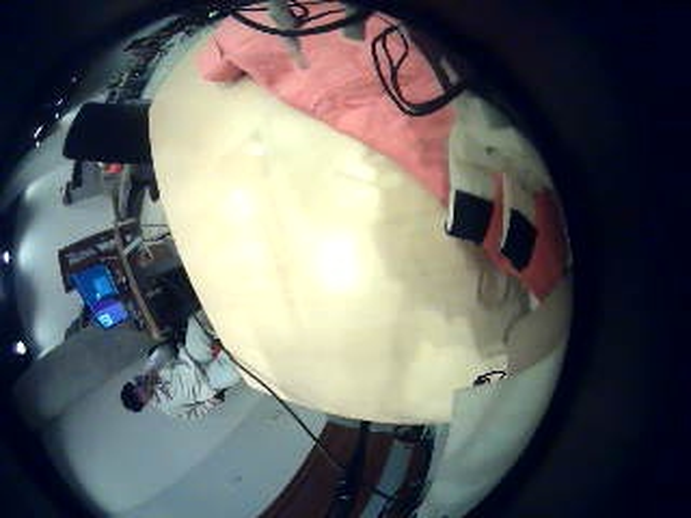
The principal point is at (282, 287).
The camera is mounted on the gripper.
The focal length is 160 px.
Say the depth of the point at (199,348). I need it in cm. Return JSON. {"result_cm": 98}
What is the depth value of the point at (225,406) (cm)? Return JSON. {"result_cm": 159}
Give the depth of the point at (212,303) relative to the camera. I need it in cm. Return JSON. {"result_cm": 26}
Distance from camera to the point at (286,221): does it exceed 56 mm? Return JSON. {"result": true}
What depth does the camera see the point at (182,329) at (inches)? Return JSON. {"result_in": 60}
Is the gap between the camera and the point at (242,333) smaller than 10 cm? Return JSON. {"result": false}
